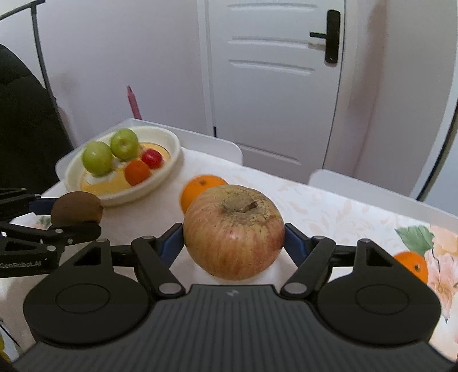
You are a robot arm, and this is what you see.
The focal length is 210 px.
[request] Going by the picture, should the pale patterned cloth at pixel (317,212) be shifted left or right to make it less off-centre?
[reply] Left
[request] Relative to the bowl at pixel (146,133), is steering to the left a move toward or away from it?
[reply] Toward
